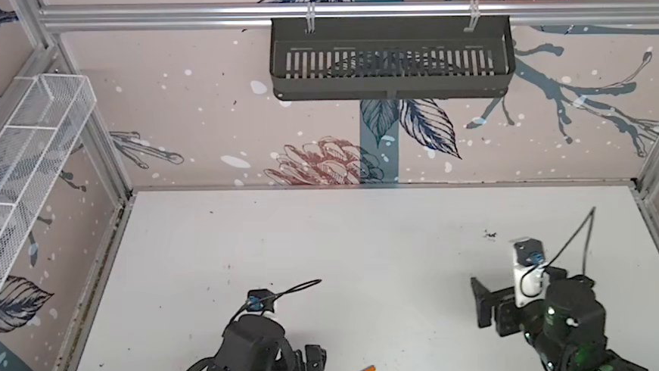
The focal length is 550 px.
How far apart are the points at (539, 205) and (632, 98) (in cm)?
28.7
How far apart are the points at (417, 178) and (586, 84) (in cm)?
40.5
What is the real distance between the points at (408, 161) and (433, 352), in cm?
46.3
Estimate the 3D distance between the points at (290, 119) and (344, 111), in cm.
11.4
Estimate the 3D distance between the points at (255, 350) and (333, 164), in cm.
71.5
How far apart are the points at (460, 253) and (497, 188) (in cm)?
22.9
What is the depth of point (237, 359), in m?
0.608
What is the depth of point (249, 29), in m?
1.035
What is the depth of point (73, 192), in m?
1.132
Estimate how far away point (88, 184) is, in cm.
118.6
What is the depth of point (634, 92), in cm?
110.8
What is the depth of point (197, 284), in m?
1.090
